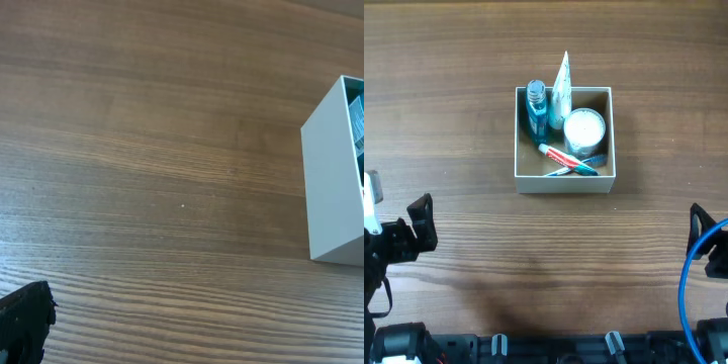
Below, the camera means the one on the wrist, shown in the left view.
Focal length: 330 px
1. Looking at this photo, what's the depth of the container located at (331, 192)? [centimetres] Roughly is fine.
33 centimeters.
2. Which sits in front relative to the camera, the surface at (340, 304) or the surface at (125, 86)?
The surface at (340, 304).
3. Is the surface at (145, 155) less than 20 centimeters from the camera? True or false?
False.
4. Taking the surface at (268, 159) as the closer one, how much farther is the surface at (245, 20)? [centimetres] Roughly is fine.
11 centimeters.
5. distance camera the surface at (177, 190)
[centimetres] Roughly is fine.
37 centimeters.
6. What's the depth to the surface at (111, 234)? [centimetres] Roughly is fine.
34 centimeters.
